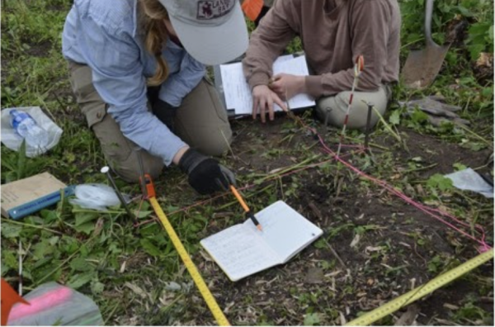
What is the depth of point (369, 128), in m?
2.801
